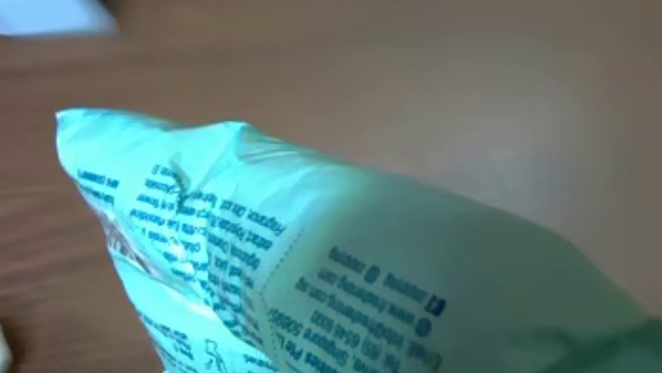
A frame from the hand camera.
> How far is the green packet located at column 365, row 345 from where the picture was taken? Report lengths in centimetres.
~7.0 centimetres.
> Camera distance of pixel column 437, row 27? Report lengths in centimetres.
~37.8 centimetres.
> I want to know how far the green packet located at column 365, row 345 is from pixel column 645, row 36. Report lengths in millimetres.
~352 millimetres.
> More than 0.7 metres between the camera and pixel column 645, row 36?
No.
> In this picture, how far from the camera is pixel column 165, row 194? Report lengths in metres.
~0.101 metres.
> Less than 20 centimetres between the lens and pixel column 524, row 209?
No.
